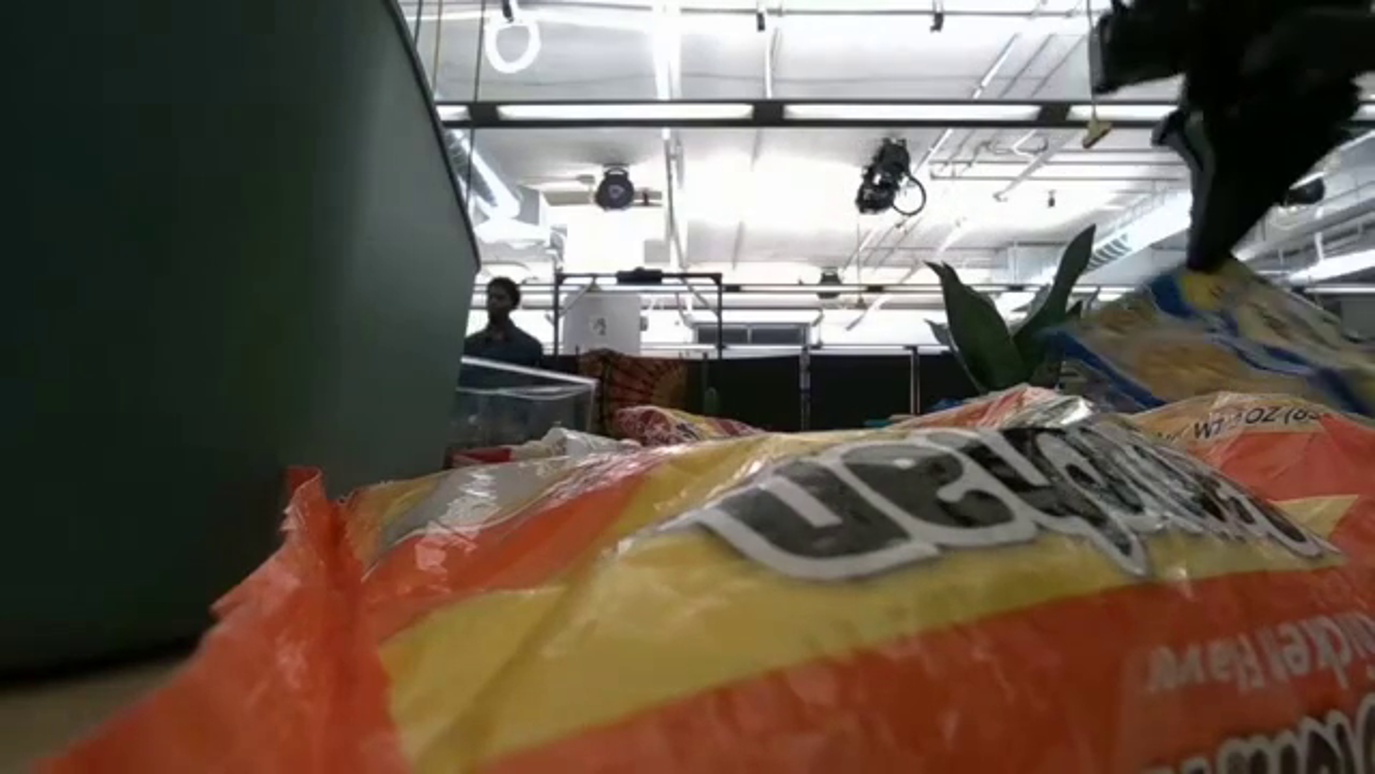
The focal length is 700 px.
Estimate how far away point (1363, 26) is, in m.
0.263
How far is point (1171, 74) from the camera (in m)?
0.375
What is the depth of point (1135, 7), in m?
0.330
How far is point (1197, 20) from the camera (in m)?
0.322
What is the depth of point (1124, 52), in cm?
34.9
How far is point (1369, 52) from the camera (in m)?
0.264
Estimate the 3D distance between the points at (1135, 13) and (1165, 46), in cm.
2.7
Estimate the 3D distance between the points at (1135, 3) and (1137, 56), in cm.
2.7
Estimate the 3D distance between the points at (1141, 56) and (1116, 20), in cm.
2.2
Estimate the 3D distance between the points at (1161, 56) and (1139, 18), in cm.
2.7
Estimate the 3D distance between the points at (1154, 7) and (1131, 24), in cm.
1.1
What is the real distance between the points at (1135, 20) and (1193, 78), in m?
0.074
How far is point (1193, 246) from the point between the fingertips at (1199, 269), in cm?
1.3
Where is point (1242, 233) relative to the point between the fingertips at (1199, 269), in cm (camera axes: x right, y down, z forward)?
0.9, -1.6, -1.7
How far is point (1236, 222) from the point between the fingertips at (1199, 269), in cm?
2.8
